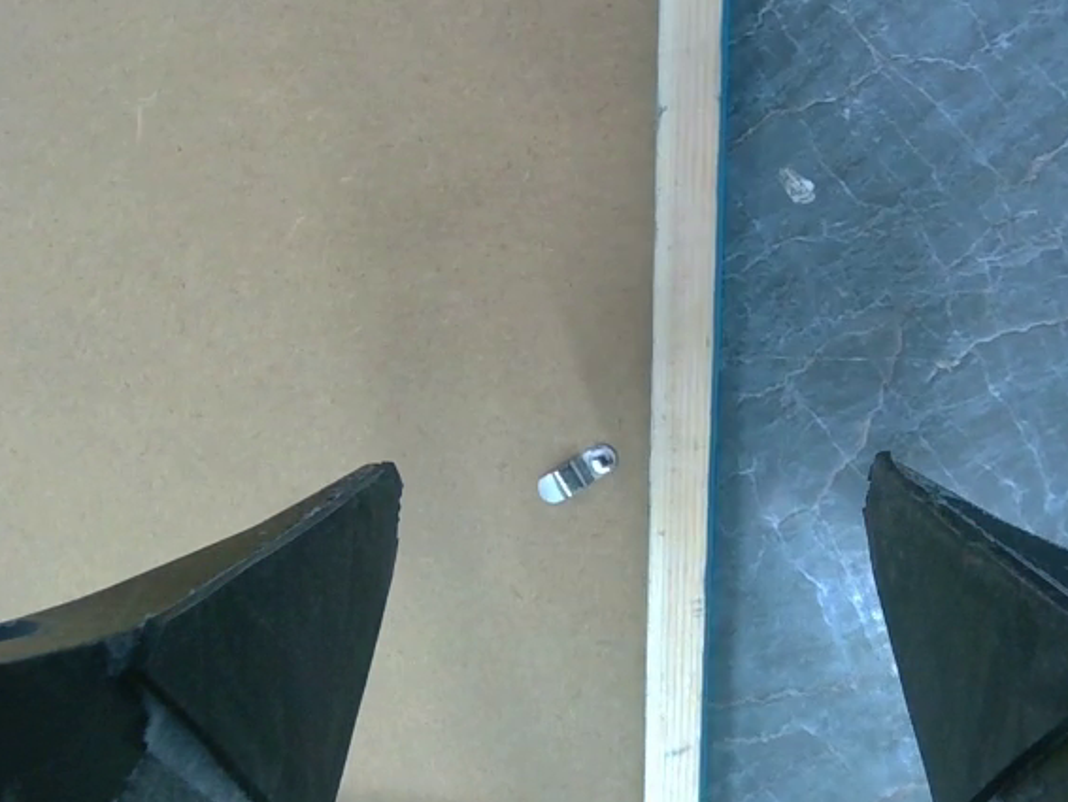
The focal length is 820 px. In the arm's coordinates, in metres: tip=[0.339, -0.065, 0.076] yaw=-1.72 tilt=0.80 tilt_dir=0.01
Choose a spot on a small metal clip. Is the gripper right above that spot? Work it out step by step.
Small metal clip: at (591, 465)
Spot straight below the gripper: (670, 430)
Offset right in the picture ≈ -0.022 m
Offset up in the picture ≈ -0.011 m
Picture right, in the arm's axes = (cos(yaw), sin(yaw)) = (cos(-1.72), sin(-1.72)) = (-0.149, -0.989)
Picture up, in the arm's axes = (-sin(yaw), cos(yaw)) = (0.989, -0.149)
Move = offset right * picture right + offset up * picture up = -0.022 * (-0.149, -0.989) + (-0.011) * (0.989, -0.149) = (-0.008, 0.023) m
Target = tip + move = (0.339, -0.065) + (-0.008, 0.023) = (0.331, -0.042) m
Distance to move = sqrt((-0.008)^2 + 0.023^2) = 0.024 m
Lined up (within 0.02 m)? 0.024 >= 0.02, so no
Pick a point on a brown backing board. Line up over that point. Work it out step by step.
Brown backing board: at (246, 163)
Spot straight below the gripper: (670, 430)
Offset right in the picture ≈ -0.119 m
Offset up in the picture ≈ 0.071 m
Picture right, in the arm's axes = (cos(yaw), sin(yaw)) = (cos(-1.72), sin(-1.72)) = (-0.149, -0.989)
Picture up, in the arm's axes = (-sin(yaw), cos(yaw)) = (0.989, -0.149)
Move = offset right * picture right + offset up * picture up = -0.119 * (-0.149, -0.989) + 0.071 * (0.989, -0.149) = (0.088, 0.107) m
Target = tip + move = (0.339, -0.065) + (0.088, 0.107) = (0.427, 0.042) m
Distance to move = sqrt(0.088^2 + 0.107^2) = 0.139 m
Lined up to begin with (within 0.02 m)? 0.139 >= 0.02, so no
